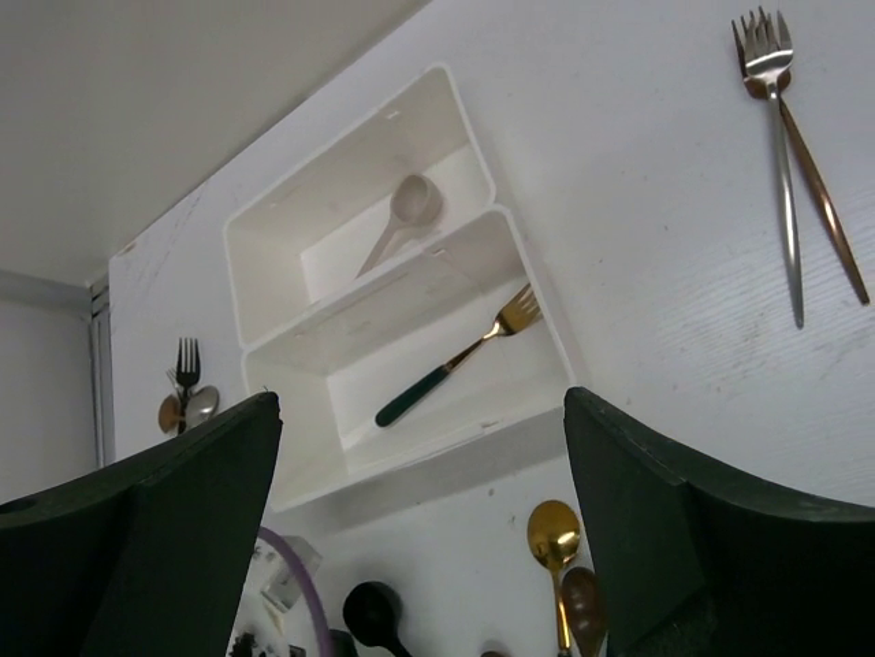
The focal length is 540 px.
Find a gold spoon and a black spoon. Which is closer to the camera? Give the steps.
Gold spoon: at (554, 526), depth ≈ 39.3 cm
Black spoon: at (372, 608), depth ≈ 43.3 cm
Compare the depths: 39.3 < 43.3
Answer: gold spoon
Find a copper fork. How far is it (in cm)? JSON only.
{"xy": [755, 88], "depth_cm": 37.1}
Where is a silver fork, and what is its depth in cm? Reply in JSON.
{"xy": [767, 48], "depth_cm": 36.5}
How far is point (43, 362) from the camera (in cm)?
82.4
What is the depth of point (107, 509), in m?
0.074
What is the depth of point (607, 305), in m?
0.406
